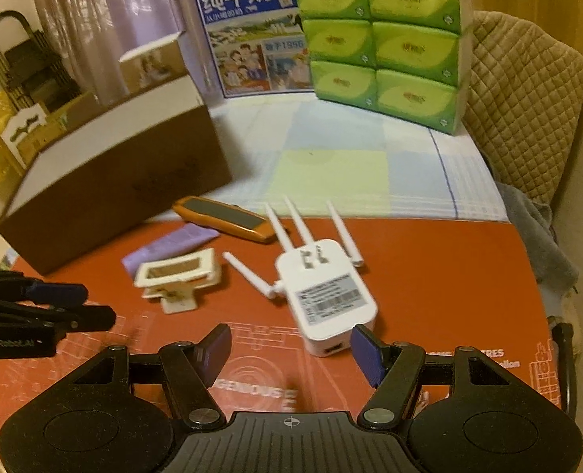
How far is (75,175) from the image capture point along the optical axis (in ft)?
0.921

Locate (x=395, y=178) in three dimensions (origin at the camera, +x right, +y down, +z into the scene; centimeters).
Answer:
(12.7, -7.3, 34.5)

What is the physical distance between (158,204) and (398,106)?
385 mm

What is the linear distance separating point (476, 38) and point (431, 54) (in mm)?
263

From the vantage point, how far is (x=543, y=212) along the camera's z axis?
1.951 feet

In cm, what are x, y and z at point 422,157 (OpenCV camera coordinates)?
(17.6, -10.9, 36.7)

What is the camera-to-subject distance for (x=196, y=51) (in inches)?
21.37

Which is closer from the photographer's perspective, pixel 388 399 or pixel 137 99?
pixel 388 399

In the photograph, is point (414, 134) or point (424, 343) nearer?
point (424, 343)

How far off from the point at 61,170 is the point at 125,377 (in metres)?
0.607

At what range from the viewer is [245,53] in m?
0.519

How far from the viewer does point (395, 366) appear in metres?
0.078

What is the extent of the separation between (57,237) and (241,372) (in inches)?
12.50

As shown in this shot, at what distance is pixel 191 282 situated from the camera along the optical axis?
0.869 ft

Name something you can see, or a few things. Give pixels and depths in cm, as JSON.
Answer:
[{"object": "orange utility knife", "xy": [224, 218], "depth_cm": 31.9}, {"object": "purple tube", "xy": [172, 242], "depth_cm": 31.0}, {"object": "milk carton", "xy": [248, 35], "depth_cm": 48.6}]

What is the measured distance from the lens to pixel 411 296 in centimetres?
24.0

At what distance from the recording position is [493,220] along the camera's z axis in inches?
10.97

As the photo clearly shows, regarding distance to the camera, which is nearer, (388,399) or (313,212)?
(388,399)
